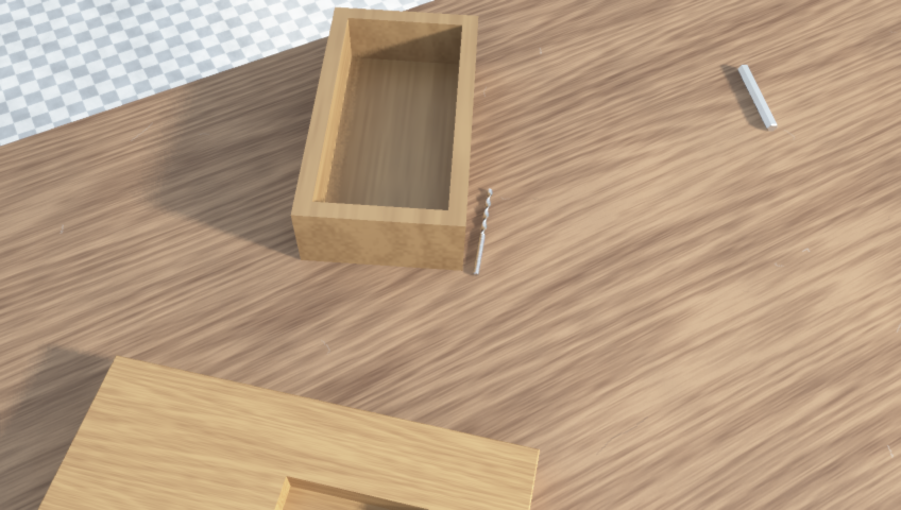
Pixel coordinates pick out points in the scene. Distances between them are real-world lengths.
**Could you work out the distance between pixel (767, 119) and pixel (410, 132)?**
8.1in

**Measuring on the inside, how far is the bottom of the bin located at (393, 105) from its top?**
1.2in

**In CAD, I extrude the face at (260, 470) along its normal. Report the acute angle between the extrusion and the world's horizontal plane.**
90°

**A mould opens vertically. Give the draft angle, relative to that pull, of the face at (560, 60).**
90°

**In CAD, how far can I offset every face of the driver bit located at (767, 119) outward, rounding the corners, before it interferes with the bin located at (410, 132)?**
6.3in

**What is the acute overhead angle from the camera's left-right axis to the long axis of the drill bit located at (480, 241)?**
81°

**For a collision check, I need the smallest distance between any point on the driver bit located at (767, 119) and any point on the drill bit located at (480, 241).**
6.6in

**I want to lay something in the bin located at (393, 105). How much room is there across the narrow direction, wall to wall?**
2.5in

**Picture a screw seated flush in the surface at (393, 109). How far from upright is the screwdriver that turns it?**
0°

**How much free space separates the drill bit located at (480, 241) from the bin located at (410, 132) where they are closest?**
0.2in

